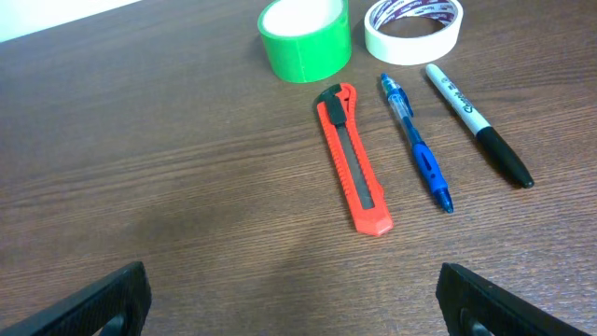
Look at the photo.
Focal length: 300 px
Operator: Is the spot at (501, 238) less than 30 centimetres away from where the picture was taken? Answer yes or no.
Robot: yes
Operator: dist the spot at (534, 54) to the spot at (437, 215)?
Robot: 18.5 centimetres
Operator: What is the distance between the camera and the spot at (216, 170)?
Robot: 26.8 centimetres
